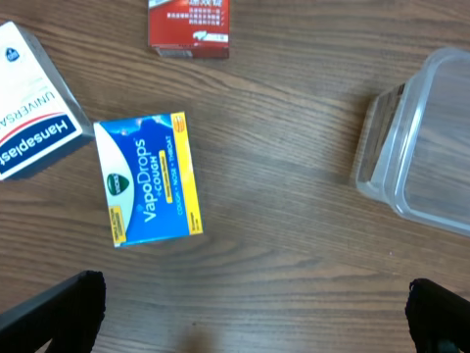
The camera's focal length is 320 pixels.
Question: Suppose a half-photo thumbnail must include the white Hansaplast box at (4, 89). Which half, right or left, should it show?
Answer: left

Question: If this image were displayed mirrored, would the blue-yellow box at (146, 160) show up on the left or right half?
Answer: right

Question: Where should a robot be, right or left of the blue-yellow box at (146, 160), to push it away from the side edge of the picture it's nearest?
Answer: left

